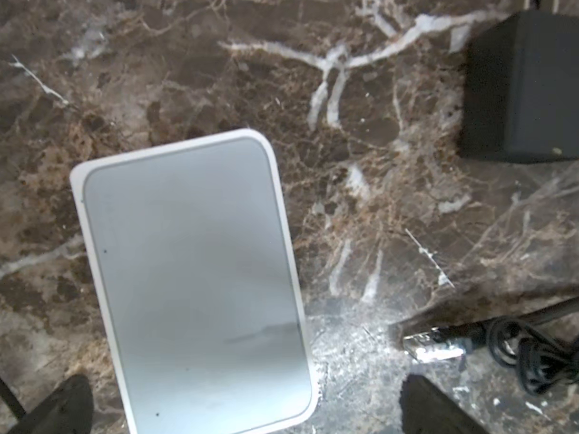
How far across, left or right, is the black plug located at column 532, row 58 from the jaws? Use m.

Just about 0.108 m right.

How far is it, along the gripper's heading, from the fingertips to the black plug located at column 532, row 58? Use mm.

About 67 mm, forward only.

